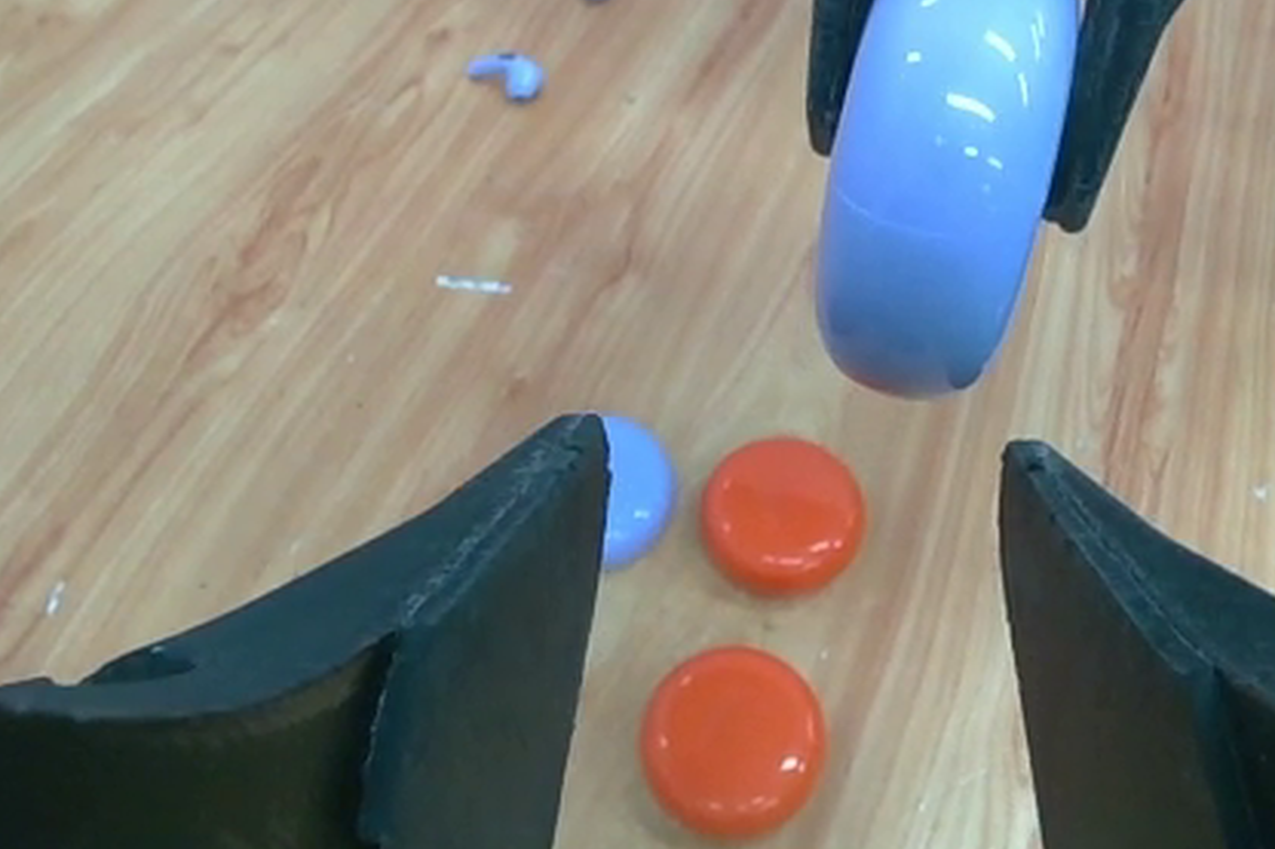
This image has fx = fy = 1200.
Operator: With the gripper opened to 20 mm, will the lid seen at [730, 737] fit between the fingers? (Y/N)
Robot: N
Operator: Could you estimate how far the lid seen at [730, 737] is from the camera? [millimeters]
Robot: 310 mm
